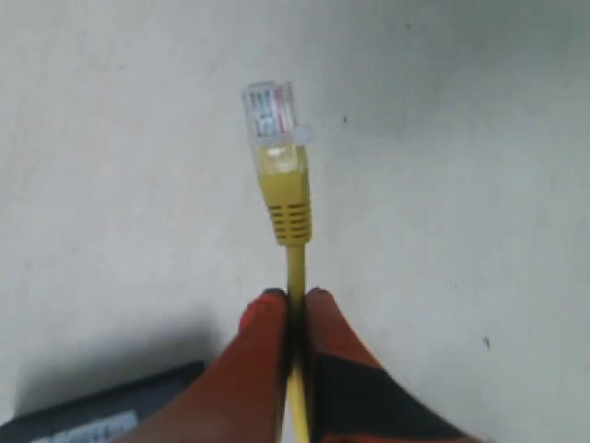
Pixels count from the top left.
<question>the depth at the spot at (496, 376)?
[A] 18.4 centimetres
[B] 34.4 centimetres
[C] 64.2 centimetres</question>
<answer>A</answer>
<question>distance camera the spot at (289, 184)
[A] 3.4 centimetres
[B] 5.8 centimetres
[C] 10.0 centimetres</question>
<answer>C</answer>
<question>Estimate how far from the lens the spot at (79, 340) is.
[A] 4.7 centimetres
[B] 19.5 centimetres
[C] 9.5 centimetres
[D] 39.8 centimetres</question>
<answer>B</answer>
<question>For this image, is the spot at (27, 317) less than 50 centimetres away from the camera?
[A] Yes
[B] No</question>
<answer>A</answer>
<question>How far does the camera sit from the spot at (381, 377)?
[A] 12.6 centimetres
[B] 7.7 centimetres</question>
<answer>B</answer>
